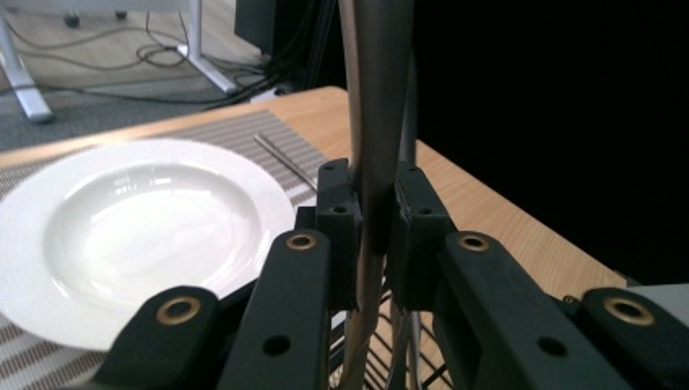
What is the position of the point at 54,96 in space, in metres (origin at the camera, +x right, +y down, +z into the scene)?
(-1.212, -0.412, 1.461)

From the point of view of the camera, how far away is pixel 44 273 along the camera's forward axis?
0.226 meters

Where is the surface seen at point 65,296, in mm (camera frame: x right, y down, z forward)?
(-176, 64, 220)

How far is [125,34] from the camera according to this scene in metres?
2.034

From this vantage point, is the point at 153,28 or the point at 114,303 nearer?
the point at 114,303

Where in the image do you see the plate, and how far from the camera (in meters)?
(148, 220), 0.302 meters

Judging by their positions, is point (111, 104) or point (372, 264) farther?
point (111, 104)

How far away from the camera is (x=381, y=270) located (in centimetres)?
10.0

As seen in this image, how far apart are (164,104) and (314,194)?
4.992 ft

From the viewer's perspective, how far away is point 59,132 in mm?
1313

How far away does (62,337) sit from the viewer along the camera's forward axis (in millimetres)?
196

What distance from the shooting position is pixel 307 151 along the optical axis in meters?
0.455

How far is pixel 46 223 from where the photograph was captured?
0.830ft

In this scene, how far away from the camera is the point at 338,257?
8.1cm

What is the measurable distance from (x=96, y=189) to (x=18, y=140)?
52.66 inches

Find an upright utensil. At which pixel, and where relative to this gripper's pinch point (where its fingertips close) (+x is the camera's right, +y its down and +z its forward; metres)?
(377, 98), offset (0.003, -0.016, -0.031)

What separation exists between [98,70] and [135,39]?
1.454 feet

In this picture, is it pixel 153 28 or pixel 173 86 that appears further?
pixel 153 28

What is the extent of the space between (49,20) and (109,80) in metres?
0.710
